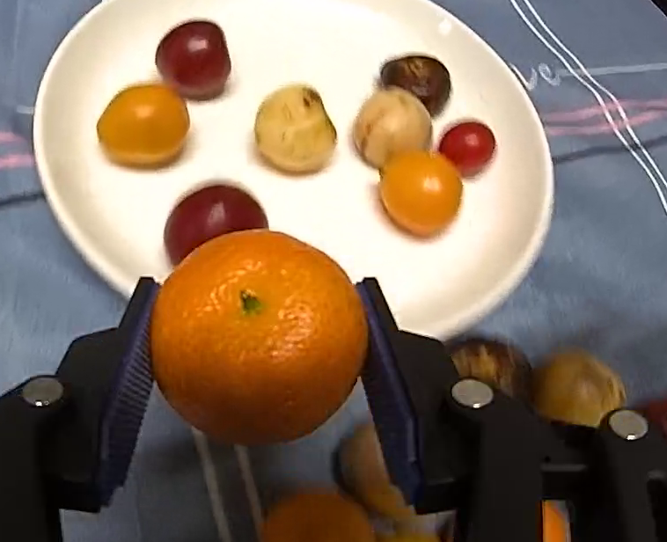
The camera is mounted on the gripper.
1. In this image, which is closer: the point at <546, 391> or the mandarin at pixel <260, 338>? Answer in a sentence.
In the depth comparison of the point at <546, 391> and the mandarin at pixel <260, 338>, the closer one is the mandarin at pixel <260, 338>.
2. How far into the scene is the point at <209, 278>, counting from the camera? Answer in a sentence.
The point at <209, 278> lies at roughly 0.100 m from the camera.
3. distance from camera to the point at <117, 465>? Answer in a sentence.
From the lens, the point at <117, 465> is about 0.078 m away.
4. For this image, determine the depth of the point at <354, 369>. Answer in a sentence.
The camera's distance to the point at <354, 369> comes out to 0.106 m.
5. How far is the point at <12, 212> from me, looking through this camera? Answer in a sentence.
The camera sees the point at <12, 212> at a depth of 0.213 m.
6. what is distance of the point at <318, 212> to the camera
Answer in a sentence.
Looking through the camera, the point at <318, 212> is about 0.251 m away.
